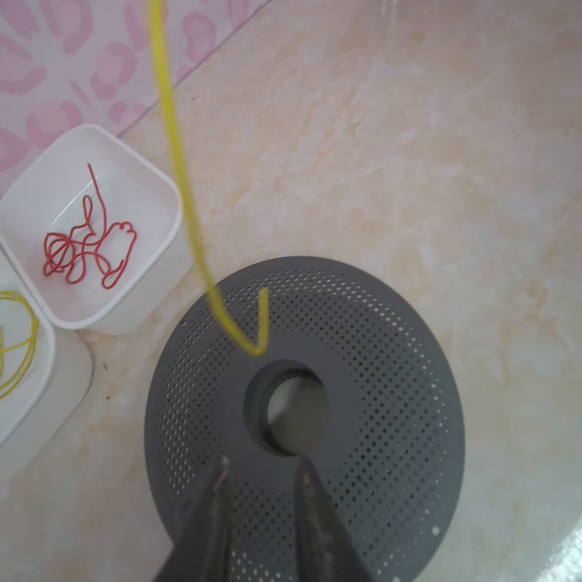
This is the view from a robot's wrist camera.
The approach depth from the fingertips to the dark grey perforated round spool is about 2.4 in.
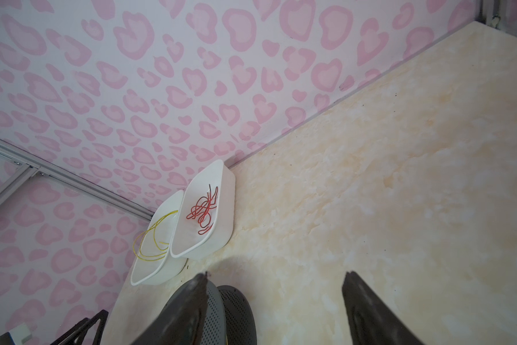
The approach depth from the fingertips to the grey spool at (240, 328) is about 4.6 in.
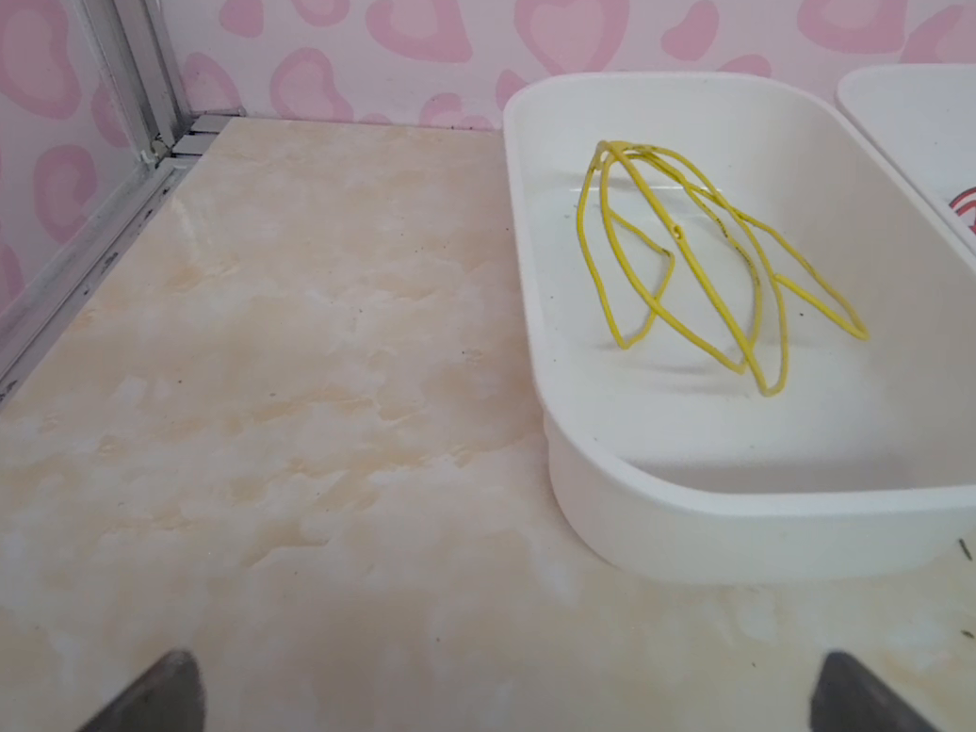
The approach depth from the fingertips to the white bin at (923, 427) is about 5.1 in.
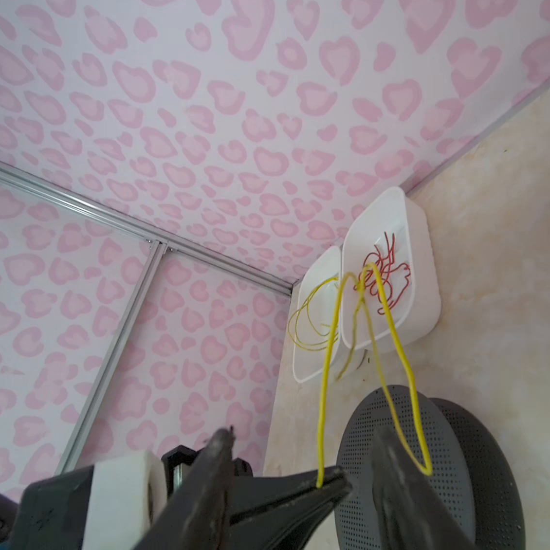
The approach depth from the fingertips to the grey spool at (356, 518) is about 5.6 in.
